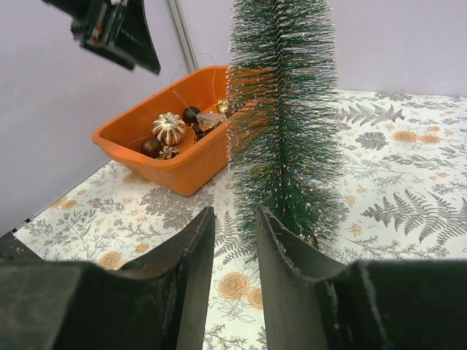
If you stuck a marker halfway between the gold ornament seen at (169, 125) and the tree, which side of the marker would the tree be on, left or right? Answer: Right
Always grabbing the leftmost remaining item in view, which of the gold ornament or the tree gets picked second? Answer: The tree
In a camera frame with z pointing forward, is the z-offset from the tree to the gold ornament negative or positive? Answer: Positive
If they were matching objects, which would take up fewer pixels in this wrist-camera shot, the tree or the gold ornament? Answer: The gold ornament
